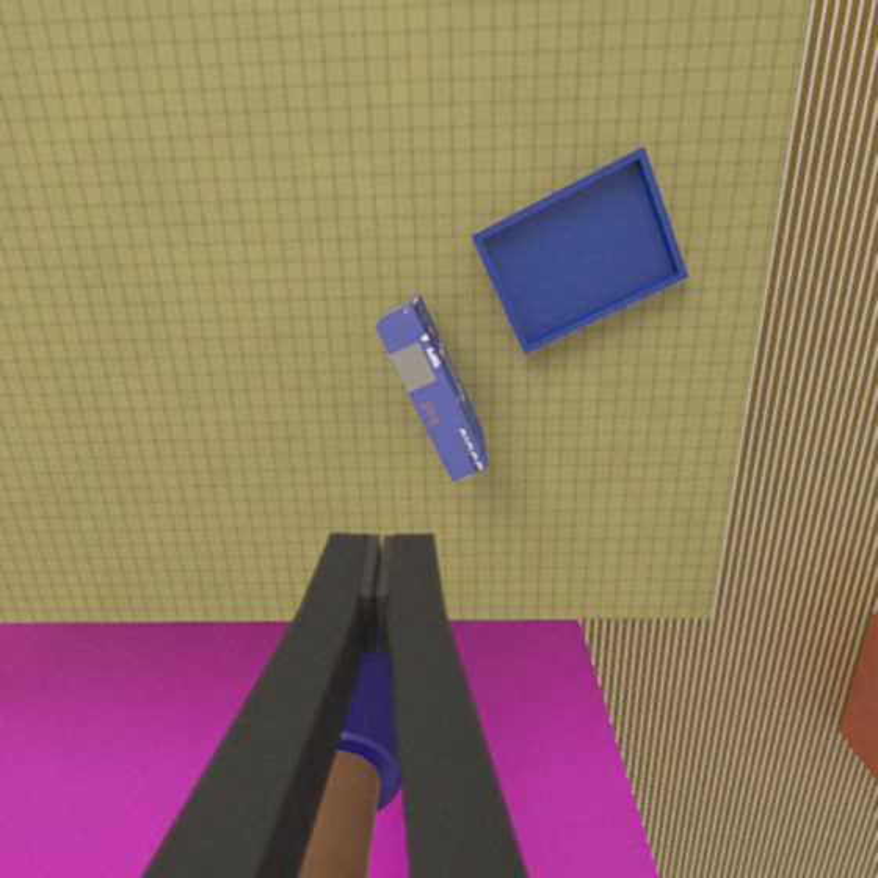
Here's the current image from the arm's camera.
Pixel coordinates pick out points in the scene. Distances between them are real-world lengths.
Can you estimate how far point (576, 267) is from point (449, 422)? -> 11.4 centimeters
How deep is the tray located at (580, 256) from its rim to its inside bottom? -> 0.9 centimeters
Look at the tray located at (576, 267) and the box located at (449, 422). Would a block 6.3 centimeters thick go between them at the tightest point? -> no
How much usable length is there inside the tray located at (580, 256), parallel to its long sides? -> 8.8 centimeters
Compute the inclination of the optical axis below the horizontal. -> 70°
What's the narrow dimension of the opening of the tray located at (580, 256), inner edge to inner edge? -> 6.3 centimeters
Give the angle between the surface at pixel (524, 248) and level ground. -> 0°
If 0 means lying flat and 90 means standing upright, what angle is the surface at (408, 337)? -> 0°
